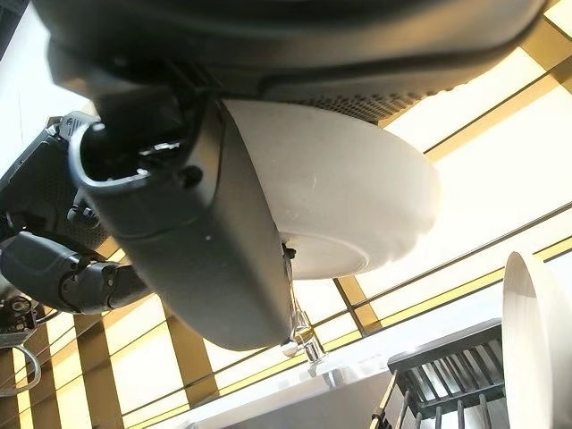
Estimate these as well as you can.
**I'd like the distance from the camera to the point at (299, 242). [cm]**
Approximately 11.8 cm.

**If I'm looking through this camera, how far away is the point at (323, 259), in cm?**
Approximately 14.6 cm.

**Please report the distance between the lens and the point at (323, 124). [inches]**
Approximately 3.1 in.

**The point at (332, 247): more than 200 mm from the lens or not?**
Nope.

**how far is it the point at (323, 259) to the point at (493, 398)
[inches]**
Approximately 15.7 in.

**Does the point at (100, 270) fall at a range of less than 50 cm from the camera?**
Yep.

